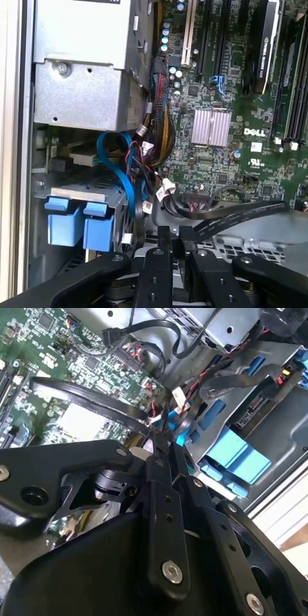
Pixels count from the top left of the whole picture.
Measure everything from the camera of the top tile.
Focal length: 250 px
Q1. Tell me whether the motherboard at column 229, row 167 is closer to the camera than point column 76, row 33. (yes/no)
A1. No

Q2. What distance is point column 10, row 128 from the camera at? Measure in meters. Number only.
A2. 0.177

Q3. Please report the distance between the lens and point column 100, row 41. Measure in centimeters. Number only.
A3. 17.3

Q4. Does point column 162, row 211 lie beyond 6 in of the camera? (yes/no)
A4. Yes

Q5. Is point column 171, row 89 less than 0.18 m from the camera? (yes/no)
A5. No

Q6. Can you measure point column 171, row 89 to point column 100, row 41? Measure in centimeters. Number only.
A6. 15.1

